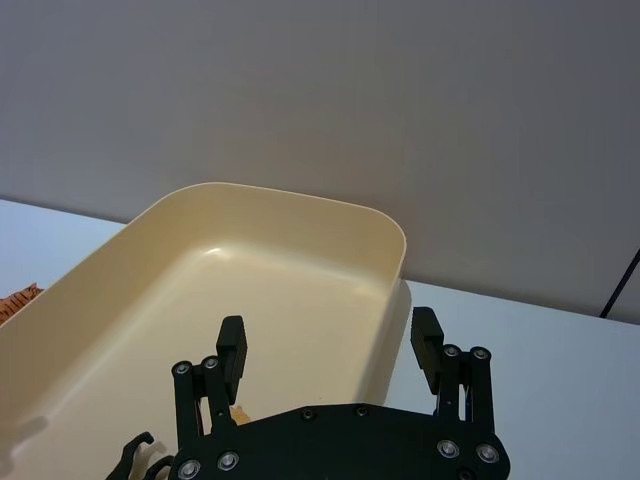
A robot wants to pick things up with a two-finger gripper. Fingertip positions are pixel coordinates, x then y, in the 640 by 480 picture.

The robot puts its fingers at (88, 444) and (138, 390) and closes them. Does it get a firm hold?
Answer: No

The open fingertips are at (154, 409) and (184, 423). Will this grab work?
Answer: No

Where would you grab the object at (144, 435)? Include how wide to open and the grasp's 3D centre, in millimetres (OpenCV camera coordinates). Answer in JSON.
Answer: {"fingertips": [[115, 477], [169, 419]], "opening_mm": 47, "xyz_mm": [-128, 149, 280]}

